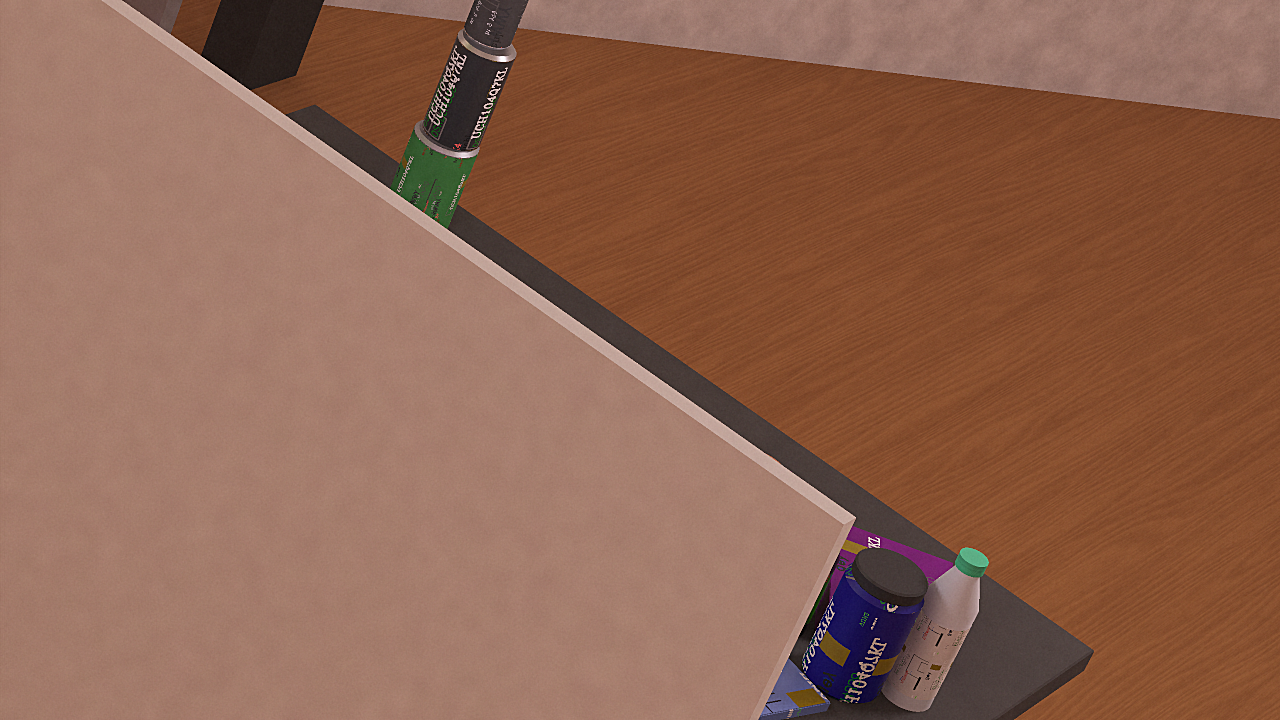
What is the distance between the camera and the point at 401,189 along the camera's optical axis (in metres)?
4.46

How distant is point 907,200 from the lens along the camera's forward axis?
6.67 metres

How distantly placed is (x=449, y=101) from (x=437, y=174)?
0.09 metres

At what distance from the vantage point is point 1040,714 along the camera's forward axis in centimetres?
552.5

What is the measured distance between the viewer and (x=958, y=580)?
4.00 m

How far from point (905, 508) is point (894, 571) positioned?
1861mm

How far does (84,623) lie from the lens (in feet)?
12.28

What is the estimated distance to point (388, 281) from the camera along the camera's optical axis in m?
3.46

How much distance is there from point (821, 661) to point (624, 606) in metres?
0.64

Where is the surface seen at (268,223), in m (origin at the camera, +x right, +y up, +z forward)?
(-0.314, 0.115, 3.511)

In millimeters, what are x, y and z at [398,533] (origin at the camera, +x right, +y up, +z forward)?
(-205, -147, 3520)

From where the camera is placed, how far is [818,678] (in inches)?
158.21

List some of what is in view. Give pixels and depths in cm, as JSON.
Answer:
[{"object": "jar", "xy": [865, 625], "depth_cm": 397.5}]

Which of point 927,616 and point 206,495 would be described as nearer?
point 206,495

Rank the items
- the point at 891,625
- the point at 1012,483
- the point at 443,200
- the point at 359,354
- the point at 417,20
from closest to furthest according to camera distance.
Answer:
the point at 359,354 → the point at 891,625 → the point at 443,200 → the point at 1012,483 → the point at 417,20

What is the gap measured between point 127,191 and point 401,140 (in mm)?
2626

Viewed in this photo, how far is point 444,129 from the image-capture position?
14.494 feet

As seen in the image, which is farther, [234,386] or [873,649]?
[873,649]
